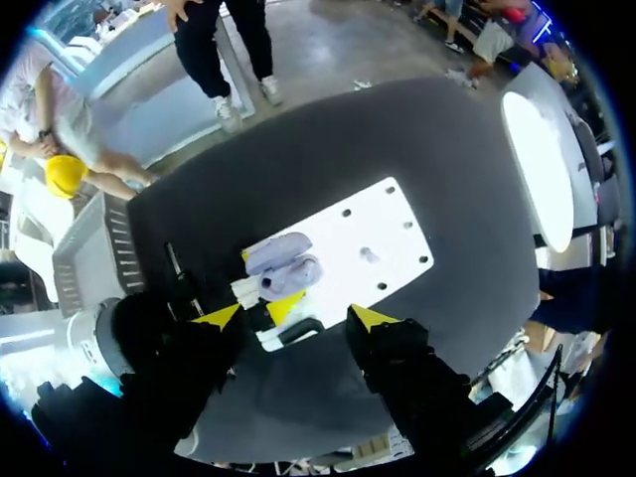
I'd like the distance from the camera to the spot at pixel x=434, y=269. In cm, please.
29 centimetres
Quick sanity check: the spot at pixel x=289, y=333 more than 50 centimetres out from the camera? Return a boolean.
false
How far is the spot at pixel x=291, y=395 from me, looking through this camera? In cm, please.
27 centimetres
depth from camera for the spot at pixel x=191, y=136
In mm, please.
1085 millimetres
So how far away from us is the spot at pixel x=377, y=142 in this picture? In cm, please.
31 centimetres
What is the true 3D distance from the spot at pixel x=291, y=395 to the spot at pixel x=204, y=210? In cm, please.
33 centimetres
